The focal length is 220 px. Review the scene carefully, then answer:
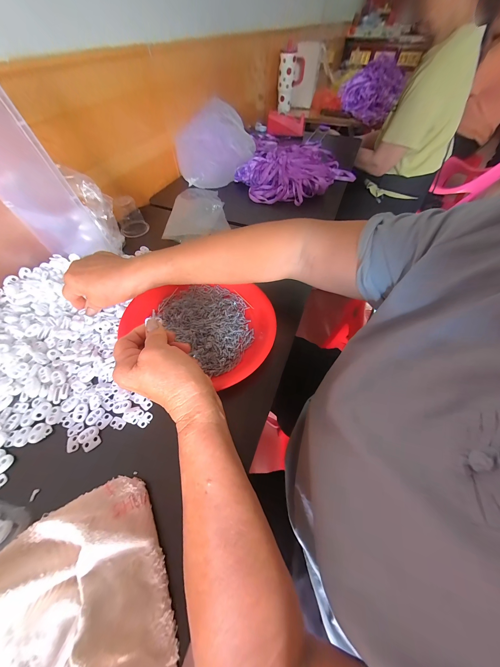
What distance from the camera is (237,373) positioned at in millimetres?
301

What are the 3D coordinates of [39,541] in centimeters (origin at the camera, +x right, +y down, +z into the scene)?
(-18.2, 17.9, 19.0)

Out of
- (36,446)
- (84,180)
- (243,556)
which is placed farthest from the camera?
(84,180)

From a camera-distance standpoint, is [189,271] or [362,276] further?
[189,271]

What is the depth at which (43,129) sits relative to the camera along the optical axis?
0.393 m

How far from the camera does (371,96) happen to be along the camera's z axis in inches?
45.19

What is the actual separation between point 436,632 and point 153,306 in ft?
1.429

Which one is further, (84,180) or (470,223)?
(84,180)

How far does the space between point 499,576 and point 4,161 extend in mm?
596

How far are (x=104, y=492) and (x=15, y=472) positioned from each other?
12.6 centimetres

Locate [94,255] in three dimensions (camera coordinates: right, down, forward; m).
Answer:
(-0.218, -0.109, 0.309)

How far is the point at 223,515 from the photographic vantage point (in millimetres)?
177

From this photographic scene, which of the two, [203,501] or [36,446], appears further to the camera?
[36,446]

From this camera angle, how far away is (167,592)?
7.55 inches

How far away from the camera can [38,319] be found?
342 mm

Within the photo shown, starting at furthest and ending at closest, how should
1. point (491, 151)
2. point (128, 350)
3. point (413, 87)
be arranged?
point (491, 151), point (413, 87), point (128, 350)

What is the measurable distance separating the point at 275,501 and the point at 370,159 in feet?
4.041

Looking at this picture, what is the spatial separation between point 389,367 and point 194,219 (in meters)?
0.501

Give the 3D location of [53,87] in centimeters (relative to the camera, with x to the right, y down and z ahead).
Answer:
(-33.7, -42.1, 37.8)

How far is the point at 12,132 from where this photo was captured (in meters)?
0.251

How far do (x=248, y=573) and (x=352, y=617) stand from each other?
0.076 meters

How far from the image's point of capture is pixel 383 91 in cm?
115.2

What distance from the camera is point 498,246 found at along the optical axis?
163mm
